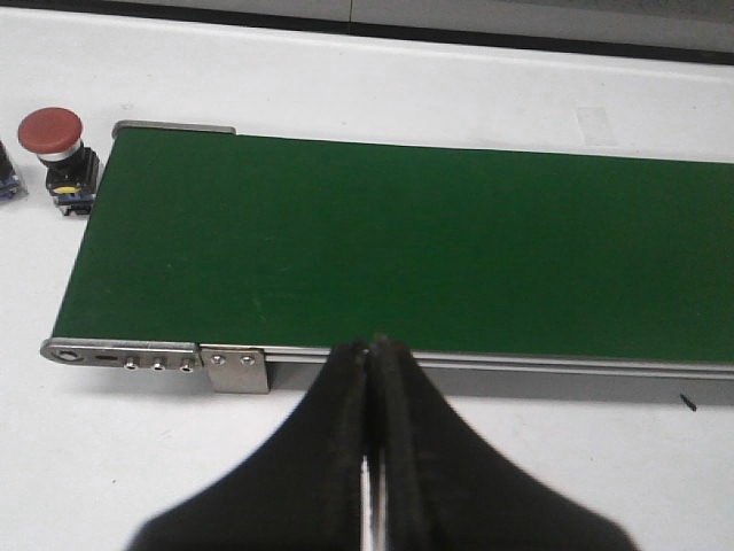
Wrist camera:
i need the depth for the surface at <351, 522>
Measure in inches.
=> about 3 in
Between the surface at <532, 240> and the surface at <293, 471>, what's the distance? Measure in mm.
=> about 303 mm
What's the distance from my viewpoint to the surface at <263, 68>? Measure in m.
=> about 0.51 m
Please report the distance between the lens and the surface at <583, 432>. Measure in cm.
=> about 36 cm
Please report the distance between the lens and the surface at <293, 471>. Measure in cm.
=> about 7 cm
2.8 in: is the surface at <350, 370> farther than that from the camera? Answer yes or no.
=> yes
